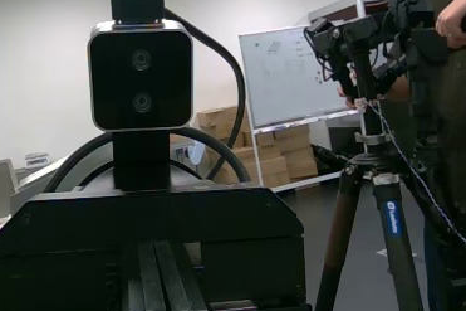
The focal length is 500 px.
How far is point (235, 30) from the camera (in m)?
5.474
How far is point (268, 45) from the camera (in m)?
4.824
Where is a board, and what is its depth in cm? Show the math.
Pixel: (281, 76)
Edges: (283, 29), (299, 118)
Size in the image = sqrt((299 - 283)^2 + (118 - 29)^2) = 90 px
Actual size ≈ 89.1 cm
Depth = focal length * actual size / size in the image = 500 * 89.1 / 90 = 495.0 cm
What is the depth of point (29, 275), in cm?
16.8
